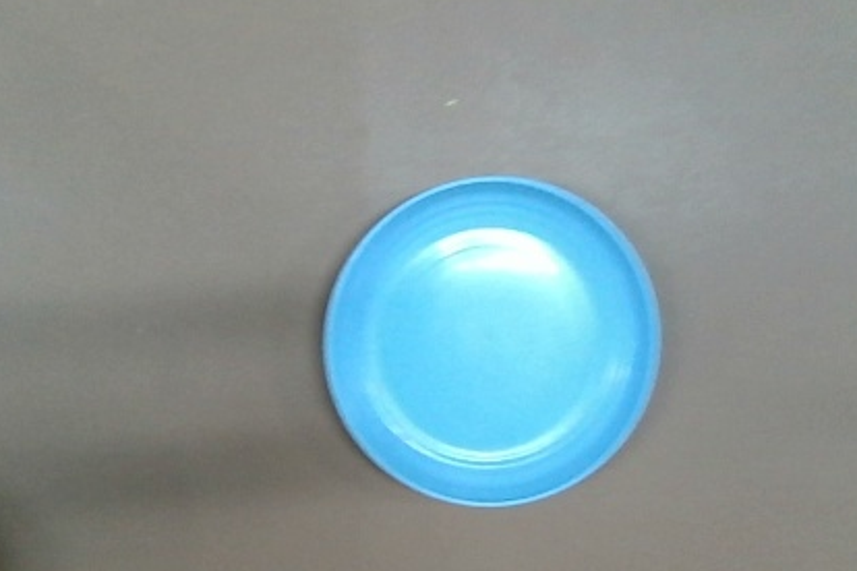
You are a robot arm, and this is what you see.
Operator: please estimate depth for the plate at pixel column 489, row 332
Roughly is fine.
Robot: Maybe 48 centimeters.
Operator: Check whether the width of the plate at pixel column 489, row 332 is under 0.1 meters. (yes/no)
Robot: no
